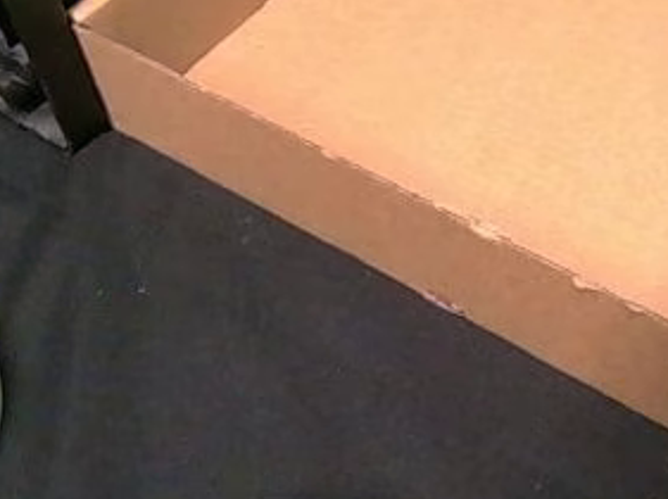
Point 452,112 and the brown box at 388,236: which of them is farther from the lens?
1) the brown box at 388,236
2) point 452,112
2
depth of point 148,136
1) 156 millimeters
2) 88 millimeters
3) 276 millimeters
3
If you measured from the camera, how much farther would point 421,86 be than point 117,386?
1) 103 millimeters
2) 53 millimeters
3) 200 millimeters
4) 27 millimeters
2
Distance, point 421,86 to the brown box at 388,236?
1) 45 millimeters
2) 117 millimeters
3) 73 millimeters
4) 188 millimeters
3
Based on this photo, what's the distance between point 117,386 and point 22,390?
23 millimeters.
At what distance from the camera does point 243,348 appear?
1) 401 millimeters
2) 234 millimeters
2
